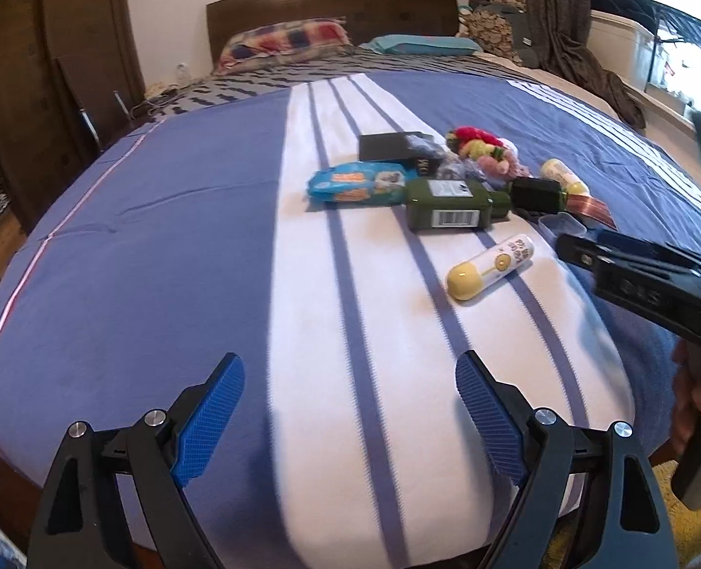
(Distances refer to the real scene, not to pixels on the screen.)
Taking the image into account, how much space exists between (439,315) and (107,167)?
0.683 metres

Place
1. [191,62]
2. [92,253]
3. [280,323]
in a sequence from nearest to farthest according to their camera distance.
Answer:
[280,323] → [92,253] → [191,62]

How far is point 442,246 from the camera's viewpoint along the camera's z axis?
207 millimetres

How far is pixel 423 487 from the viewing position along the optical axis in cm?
11.1

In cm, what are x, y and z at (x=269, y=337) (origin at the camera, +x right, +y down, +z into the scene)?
(-4.6, 3.1, 16.9)

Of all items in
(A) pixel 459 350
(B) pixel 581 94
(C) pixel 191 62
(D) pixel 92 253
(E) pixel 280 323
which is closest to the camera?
(A) pixel 459 350

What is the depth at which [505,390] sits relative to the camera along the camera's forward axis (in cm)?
8.4

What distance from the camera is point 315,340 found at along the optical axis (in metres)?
0.165

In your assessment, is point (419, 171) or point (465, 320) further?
point (419, 171)

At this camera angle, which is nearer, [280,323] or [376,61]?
[280,323]

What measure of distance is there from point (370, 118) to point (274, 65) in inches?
42.15

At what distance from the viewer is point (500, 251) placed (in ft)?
0.556

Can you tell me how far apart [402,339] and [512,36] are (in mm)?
1700

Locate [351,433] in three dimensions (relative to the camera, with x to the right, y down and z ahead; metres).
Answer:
(0.001, 0.069, 0.130)

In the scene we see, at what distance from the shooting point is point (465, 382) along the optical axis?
4.26 inches

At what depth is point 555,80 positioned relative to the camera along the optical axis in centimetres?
84.6

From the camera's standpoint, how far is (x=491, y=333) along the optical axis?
0.154 meters

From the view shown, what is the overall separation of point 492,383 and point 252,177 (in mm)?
309

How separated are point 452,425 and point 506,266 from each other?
0.099 m

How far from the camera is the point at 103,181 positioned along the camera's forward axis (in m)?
0.404

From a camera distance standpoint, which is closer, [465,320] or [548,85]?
[465,320]

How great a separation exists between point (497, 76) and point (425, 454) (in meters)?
1.126

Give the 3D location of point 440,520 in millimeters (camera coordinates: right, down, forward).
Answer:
(40, 107, 103)
